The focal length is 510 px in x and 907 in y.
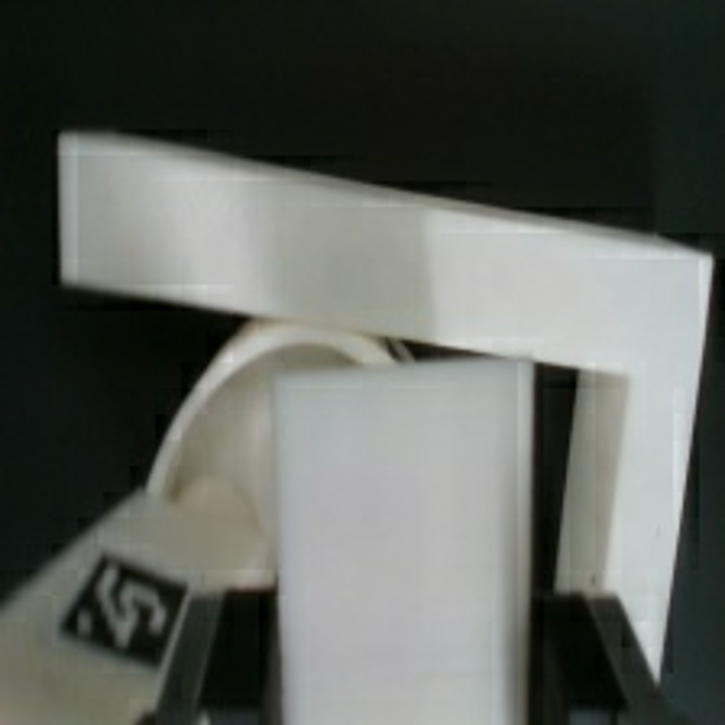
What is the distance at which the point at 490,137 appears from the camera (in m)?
0.158

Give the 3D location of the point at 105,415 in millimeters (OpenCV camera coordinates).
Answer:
(-85, 11, 166)

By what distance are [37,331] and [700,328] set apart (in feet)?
0.640

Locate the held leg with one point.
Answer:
[396,535]

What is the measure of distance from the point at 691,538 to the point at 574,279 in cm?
8.7

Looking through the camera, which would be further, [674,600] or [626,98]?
[674,600]

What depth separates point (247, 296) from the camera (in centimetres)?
13.2

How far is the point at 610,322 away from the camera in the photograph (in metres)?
0.137

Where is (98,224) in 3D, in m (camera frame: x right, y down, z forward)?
(-0.067, -0.018, 0.128)

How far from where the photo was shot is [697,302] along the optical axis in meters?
0.137

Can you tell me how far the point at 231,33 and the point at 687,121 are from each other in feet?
0.460

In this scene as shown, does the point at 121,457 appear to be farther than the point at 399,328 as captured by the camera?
Yes

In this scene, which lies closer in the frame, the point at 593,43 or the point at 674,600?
the point at 593,43

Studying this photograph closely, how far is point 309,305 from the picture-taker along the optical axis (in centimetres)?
13.3

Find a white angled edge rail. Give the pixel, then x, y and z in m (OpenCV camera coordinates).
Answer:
[390,234], at (0.006, -0.018, 0.131)

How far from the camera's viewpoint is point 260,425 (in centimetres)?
15.8

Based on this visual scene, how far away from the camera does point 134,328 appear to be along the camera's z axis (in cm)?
16.2

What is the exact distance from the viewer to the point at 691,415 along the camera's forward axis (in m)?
0.141

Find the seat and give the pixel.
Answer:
[254, 390]

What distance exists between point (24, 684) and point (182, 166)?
0.072 m
